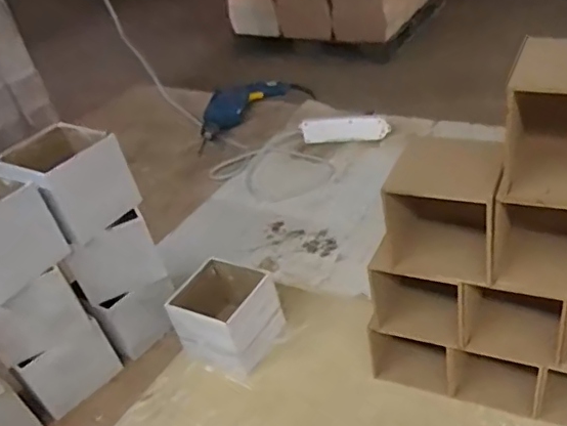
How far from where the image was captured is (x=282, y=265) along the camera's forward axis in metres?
1.039

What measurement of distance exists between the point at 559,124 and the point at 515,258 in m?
0.151

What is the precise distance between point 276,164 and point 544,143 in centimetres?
86.3

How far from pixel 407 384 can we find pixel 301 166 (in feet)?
2.366

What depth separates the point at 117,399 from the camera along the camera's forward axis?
86.2 centimetres

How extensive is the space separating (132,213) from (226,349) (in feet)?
0.782

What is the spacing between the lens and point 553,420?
2.167 ft

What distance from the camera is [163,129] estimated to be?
1.695m

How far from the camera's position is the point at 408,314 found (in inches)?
26.73

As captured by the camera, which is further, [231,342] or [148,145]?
[148,145]

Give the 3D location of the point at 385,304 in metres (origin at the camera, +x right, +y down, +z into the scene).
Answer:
(0.126, 0.112, 0.679)

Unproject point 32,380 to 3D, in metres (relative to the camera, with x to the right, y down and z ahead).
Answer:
(-0.337, 0.235, 0.851)

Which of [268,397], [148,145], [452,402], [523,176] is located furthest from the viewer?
[148,145]

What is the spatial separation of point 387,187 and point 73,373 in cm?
57.9

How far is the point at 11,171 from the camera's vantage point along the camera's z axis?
2.598ft

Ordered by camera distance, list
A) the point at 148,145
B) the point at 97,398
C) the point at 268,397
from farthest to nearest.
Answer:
the point at 148,145, the point at 97,398, the point at 268,397

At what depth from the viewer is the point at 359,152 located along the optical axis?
1315 millimetres

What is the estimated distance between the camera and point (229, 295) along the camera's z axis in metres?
0.926

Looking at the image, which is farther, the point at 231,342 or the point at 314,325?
the point at 314,325

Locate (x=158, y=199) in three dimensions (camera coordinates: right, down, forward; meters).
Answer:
(-0.249, -0.023, 1.274)

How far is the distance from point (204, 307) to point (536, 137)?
565 mm

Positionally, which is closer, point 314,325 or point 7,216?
point 7,216

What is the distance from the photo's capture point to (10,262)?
0.775m
